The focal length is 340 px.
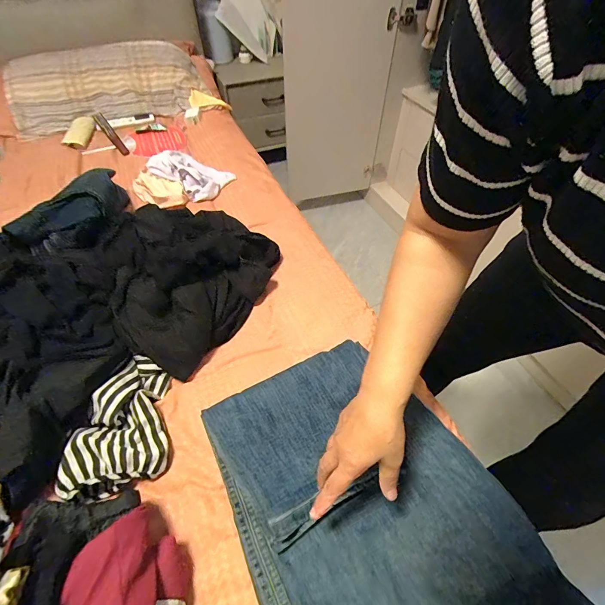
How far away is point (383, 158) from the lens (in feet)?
5.326

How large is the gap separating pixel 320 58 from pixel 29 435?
1.350 meters

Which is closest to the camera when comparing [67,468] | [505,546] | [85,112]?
[505,546]

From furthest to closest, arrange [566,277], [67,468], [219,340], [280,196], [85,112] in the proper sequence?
1. [85,112]
2. [280,196]
3. [219,340]
4. [67,468]
5. [566,277]

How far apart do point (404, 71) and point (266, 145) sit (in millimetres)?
833

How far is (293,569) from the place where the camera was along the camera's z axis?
0.422 metres

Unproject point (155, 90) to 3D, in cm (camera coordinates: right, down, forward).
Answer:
(-56.4, -81.3, 131.0)

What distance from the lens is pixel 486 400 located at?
1.170 metres

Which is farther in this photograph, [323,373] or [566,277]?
[323,373]

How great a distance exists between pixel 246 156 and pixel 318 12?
1.649ft

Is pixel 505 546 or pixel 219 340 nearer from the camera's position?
pixel 505 546

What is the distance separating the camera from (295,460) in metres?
0.479

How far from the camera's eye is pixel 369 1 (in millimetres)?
1112

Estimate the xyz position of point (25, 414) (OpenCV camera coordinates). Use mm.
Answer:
(-382, 154, 470)

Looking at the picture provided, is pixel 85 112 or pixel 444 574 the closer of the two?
pixel 444 574

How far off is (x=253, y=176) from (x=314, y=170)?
1.972 ft

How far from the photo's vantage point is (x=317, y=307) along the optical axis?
0.690m

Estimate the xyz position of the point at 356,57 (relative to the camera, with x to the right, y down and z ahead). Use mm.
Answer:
(198, -890, 1240)

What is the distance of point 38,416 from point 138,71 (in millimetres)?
1369

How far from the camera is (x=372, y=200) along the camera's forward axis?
1831mm

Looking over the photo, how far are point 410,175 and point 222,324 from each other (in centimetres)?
126.5

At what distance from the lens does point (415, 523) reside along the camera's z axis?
44.3cm

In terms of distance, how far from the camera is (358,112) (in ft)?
4.592
